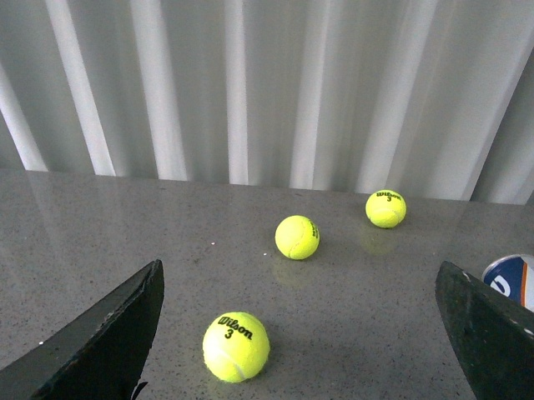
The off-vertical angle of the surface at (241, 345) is 54°.
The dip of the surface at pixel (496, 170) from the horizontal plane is 86°.
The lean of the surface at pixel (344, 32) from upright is 2°.
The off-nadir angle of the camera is 60°.
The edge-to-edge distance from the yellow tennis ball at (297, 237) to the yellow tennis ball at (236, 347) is 159 millimeters.
